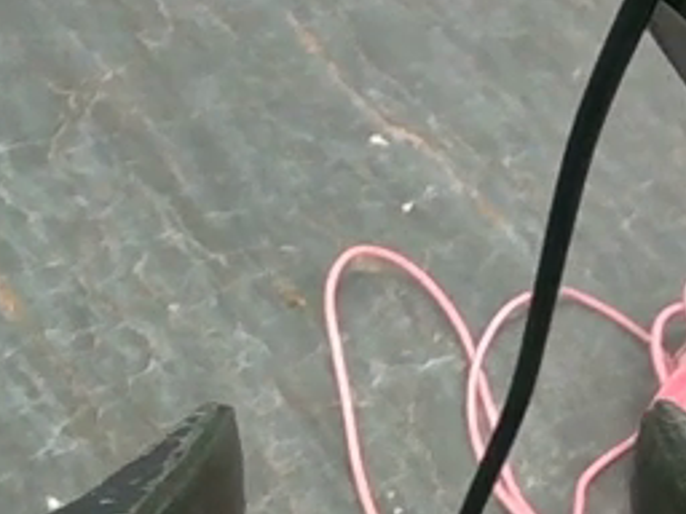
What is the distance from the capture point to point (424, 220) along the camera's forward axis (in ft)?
1.919

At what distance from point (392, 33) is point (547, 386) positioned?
0.261 meters

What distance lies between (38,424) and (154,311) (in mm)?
75

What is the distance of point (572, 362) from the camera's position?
55.9 cm

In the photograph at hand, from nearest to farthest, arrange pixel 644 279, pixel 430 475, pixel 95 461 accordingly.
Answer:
pixel 95 461 → pixel 430 475 → pixel 644 279

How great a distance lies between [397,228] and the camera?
572 millimetres

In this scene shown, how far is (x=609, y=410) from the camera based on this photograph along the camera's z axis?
0.546m

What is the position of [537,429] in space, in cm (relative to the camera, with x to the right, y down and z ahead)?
(8.9, 7.8, 51.6)

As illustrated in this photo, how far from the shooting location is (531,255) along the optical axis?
605 millimetres

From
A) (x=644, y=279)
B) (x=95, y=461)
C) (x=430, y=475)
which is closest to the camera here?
(x=95, y=461)

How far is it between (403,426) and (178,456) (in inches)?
14.46

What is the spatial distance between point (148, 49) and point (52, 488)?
0.260 metres

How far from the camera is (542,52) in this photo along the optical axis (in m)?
0.764

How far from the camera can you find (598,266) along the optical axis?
24.61 inches

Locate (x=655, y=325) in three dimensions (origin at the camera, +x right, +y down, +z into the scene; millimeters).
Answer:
(169, 37, 610)

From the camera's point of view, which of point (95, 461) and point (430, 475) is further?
point (430, 475)

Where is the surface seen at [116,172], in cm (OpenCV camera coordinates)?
(-9.6, -3.6, 51.5)

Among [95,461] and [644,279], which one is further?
[644,279]

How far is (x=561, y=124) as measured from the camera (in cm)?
71.4

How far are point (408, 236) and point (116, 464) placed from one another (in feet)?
0.685

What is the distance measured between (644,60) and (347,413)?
0.463m

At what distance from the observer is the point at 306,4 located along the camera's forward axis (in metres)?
0.678
